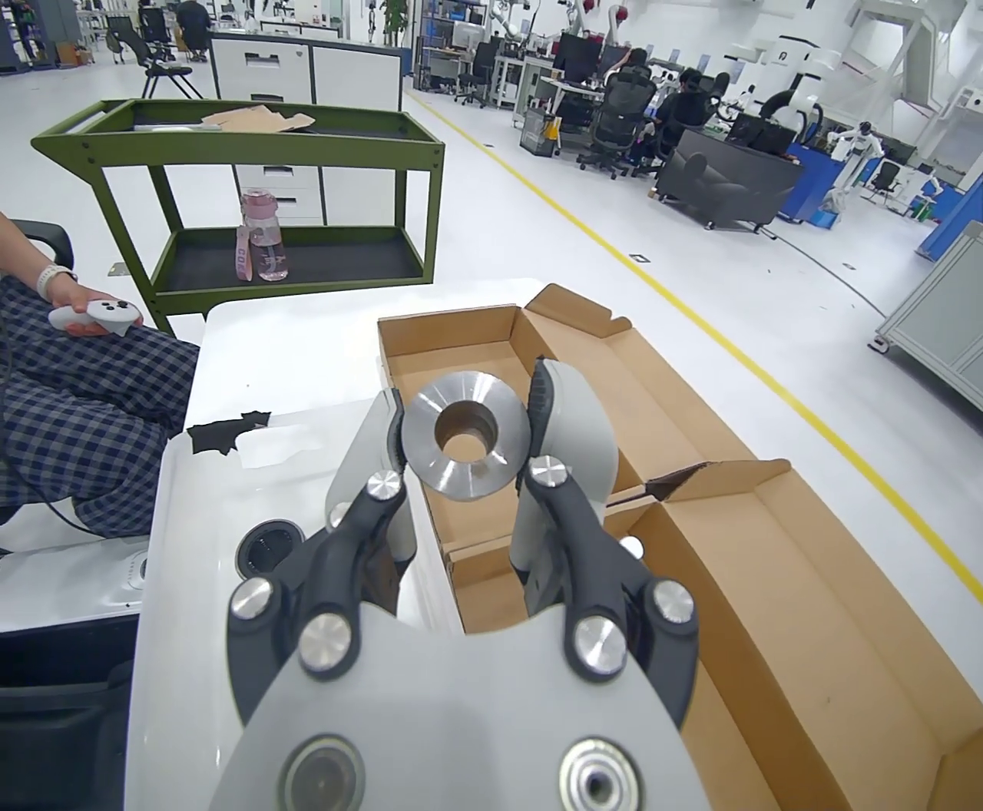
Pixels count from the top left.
(1) If this shot were printed on clear film and looked at from the front, would the green cart appear on the left or right of the metal cylinder at <476, 404>?
Options: right | left
Solution: left
(2) Say the green cart is blown rightward. Does it drift toward the middle or the edge of the image?
Options: the edge | the middle
Solution: the middle
(3) If both were the same real size, which would look bigger in the photo: the metal cylinder at <476, 404> or the green cart?
Options: the metal cylinder | the green cart
Solution: the metal cylinder
(4) In a camera frame with z pointing forward, is the z-offset from the green cart to the metal cylinder at <476, 404> positive or negative?
Options: negative | positive
Solution: negative
